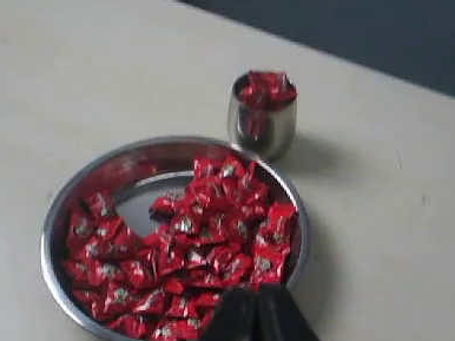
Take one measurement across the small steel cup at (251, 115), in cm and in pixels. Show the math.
Physical size ≈ 7.6 cm
Opposite edges: (229, 105), (294, 135)
Size in the image = √((294 − 229)² + (135 − 105)²) = 72 px
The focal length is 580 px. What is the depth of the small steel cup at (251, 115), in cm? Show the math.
Depth = focal length × physical size ÷ size in the image = 580 × 7.6 ÷ 72 = 61.2 cm
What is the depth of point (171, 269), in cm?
49.7
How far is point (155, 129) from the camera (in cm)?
65.4
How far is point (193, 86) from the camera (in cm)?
70.8
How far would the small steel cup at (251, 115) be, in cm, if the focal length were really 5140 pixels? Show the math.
Depth = focal length × physical size ÷ size in the image = 5140 × 7.6 ÷ 72 = 542.6 cm
